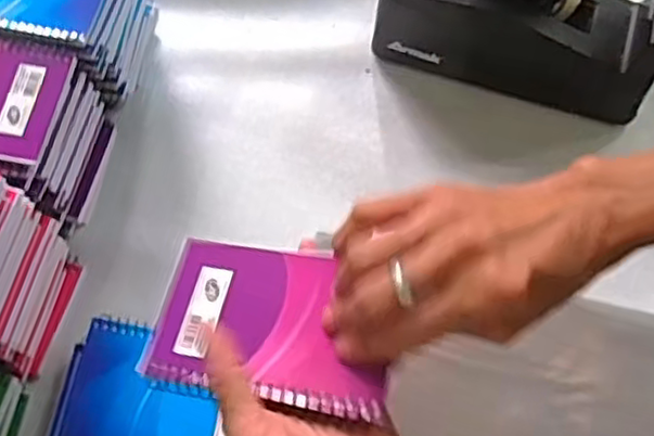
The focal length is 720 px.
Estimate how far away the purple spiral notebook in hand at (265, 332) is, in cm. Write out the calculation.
Edges: (153, 330), (388, 383)
Actual size ≈ 12.5 cm
Size in pixels = √((388 − 153)² + (383 − 330)²) = 241 px
Distance = focal length × actual size ÷ size in pixels = 720 × 12.5 ÷ 241 = 37.3 cm
